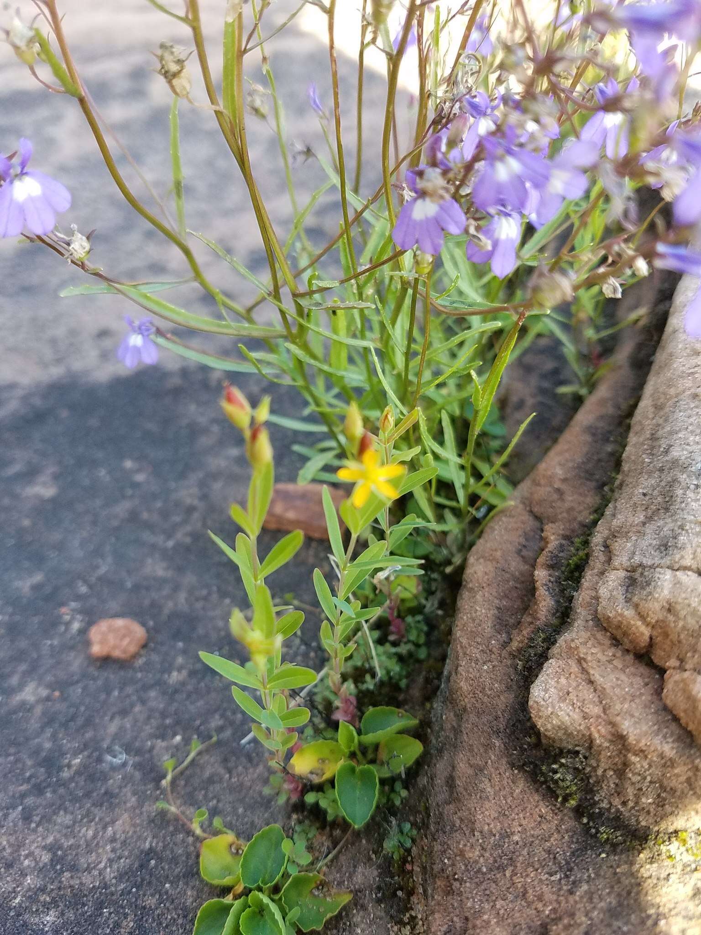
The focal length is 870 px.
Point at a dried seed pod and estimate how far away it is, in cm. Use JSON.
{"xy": [175, 68], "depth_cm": 13.5}
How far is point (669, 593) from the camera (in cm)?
13.2
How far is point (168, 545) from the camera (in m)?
0.22
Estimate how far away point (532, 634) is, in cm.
14.9
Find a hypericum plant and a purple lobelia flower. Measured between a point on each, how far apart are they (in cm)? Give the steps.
Hypericum plant: pixel (335, 607), depth ≈ 14.7 cm
Purple lobelia flower: pixel (428, 213), depth ≈ 12.9 cm
Gap in the image plane ≈ 6.3 cm
Depth gap = 14.7 − 12.9 = 1.8 cm
Distance = √(gap in the image plane² + depth gap²) = √(6.3² + 1.8²) = 6.6 cm
